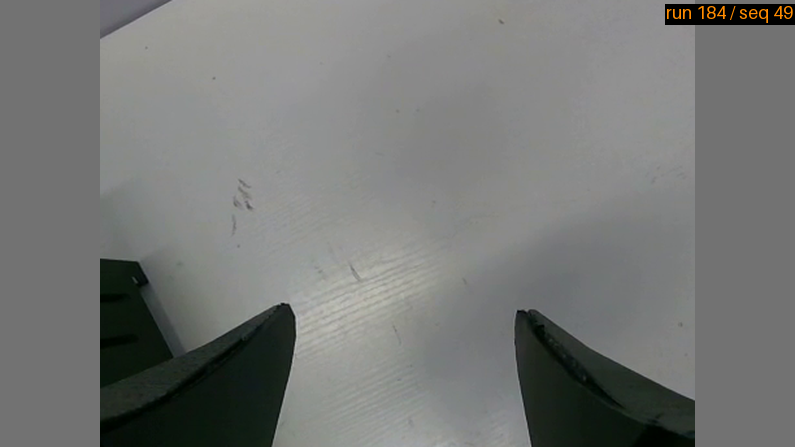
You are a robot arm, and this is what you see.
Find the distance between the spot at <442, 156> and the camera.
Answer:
39.6 centimeters.
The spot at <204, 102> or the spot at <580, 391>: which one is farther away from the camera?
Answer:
The spot at <204, 102>.
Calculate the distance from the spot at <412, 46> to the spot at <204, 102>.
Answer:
17.1 centimeters.
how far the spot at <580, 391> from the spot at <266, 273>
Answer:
33.7 centimeters.
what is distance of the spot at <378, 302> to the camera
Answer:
38.6 centimeters.
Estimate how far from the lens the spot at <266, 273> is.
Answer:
39.7 centimeters.
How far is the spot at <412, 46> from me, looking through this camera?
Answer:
40.9 centimeters.
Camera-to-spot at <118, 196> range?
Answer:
41.5 centimeters.
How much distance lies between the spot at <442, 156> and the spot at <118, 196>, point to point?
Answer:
25.9 centimeters.
